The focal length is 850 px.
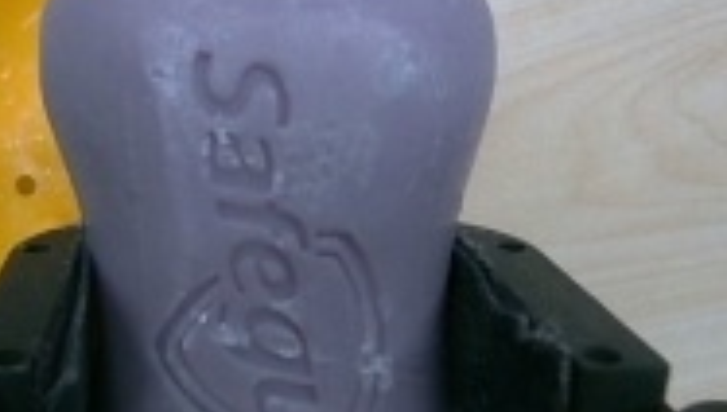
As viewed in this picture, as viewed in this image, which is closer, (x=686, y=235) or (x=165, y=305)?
(x=165, y=305)

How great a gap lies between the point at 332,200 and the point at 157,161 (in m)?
0.017

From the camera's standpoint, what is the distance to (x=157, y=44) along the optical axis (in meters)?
0.077

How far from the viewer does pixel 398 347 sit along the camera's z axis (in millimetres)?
88

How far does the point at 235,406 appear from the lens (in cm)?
8.3

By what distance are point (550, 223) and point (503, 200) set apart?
0.013m

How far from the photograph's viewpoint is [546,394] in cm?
7.8

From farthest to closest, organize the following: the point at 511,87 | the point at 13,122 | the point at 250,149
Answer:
1. the point at 511,87
2. the point at 13,122
3. the point at 250,149

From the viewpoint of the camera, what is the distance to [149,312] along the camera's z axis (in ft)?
0.271

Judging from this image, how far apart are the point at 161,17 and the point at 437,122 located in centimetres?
2.8

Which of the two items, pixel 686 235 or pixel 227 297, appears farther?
pixel 686 235

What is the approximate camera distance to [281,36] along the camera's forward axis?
0.078 m

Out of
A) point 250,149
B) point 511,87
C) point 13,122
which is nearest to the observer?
point 250,149

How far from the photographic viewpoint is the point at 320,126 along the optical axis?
0.263 ft

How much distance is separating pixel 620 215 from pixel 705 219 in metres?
0.023

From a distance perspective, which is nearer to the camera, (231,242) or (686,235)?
(231,242)

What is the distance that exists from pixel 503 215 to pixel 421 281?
12.6cm

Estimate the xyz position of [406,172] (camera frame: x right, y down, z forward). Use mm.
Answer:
(4, -3, 84)

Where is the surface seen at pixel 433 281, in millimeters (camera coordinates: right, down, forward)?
(7, 8, 92)

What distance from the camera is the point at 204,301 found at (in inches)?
3.23

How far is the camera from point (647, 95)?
0.728 ft

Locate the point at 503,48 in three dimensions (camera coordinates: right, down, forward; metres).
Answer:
(0.032, -0.037, 0.211)

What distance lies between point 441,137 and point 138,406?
0.041 m
